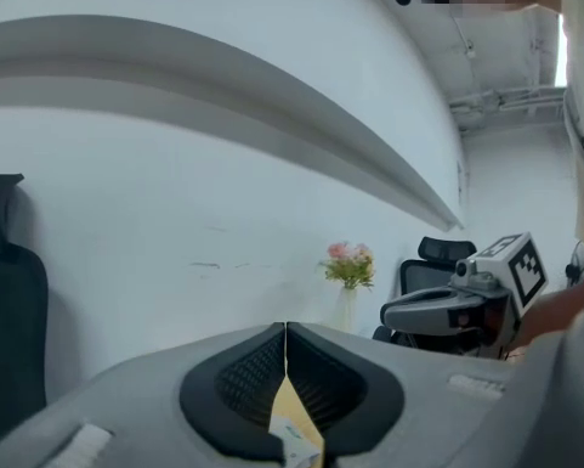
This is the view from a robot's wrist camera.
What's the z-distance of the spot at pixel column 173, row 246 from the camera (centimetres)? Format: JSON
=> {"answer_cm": 40.8}
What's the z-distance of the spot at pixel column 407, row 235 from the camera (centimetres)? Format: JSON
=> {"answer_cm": 116.6}
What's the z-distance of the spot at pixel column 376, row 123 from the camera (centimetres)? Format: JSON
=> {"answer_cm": 59.0}
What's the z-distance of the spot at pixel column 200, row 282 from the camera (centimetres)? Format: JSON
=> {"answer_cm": 45.3}
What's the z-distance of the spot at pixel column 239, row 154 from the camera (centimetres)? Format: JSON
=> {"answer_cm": 48.5}
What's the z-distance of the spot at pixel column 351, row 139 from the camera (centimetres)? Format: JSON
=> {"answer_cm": 65.3}
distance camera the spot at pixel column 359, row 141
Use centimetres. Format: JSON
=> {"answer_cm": 66.0}
